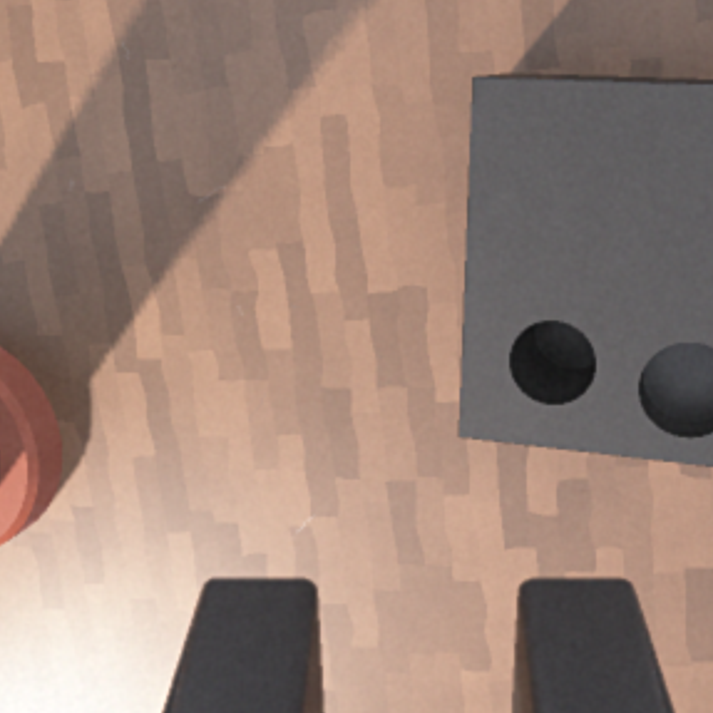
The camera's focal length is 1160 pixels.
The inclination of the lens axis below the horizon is 66°.
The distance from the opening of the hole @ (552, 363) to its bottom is 4cm.
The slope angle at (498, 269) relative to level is 0°.
